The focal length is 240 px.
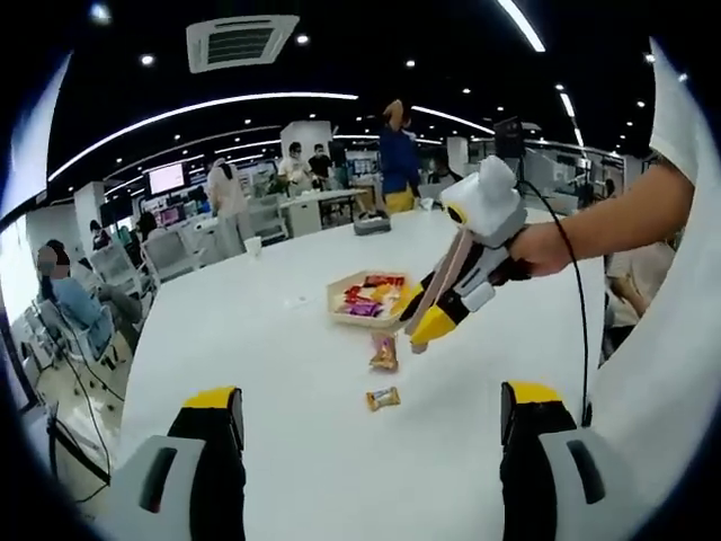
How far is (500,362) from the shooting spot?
0.989ft

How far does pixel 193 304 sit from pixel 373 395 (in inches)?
23.78

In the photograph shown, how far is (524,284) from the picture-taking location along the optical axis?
0.467 meters

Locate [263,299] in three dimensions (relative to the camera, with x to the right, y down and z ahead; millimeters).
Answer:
(-259, 55, 554)

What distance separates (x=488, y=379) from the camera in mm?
282

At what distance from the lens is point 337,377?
32.9 centimetres

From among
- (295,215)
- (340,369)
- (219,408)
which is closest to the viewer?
(219,408)

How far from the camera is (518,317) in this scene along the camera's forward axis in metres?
0.379

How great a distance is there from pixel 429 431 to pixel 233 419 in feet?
0.787

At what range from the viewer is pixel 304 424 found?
0.258 metres

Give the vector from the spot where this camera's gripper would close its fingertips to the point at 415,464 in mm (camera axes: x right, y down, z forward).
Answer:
(55, 153, 72)

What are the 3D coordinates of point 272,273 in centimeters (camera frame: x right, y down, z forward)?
(-29.1, -1.2, 69.1)

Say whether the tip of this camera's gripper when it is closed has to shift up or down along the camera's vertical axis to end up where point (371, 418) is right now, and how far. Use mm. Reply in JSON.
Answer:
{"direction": "down", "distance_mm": 126}

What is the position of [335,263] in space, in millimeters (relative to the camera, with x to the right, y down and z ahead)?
(-93, -41, 690)

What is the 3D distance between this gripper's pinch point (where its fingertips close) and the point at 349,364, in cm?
23.9

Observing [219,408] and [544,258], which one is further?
[544,258]

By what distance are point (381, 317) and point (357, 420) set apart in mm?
201

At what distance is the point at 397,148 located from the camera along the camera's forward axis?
147.5 centimetres

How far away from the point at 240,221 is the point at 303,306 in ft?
6.463

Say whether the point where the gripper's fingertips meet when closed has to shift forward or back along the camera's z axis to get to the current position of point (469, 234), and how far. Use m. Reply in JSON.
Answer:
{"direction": "forward", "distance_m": 0.105}

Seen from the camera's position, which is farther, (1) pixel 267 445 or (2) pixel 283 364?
(2) pixel 283 364

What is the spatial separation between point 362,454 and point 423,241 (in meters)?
0.657

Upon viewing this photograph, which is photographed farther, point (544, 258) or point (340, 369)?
point (340, 369)

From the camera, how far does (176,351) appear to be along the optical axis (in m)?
0.392

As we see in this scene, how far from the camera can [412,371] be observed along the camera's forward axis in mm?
321

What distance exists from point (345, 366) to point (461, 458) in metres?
0.215

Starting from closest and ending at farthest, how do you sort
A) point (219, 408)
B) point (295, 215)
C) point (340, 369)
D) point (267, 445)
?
1. point (219, 408)
2. point (267, 445)
3. point (340, 369)
4. point (295, 215)
